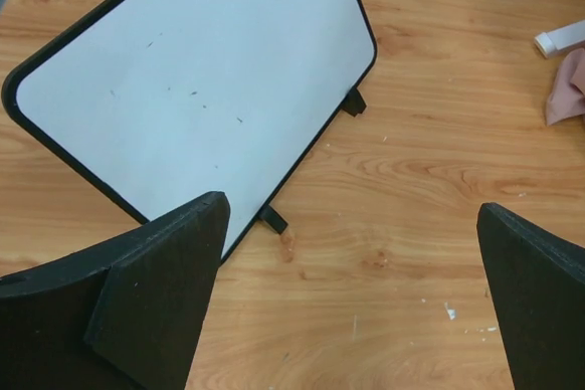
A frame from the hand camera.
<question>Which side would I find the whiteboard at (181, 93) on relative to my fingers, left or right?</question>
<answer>left</answer>
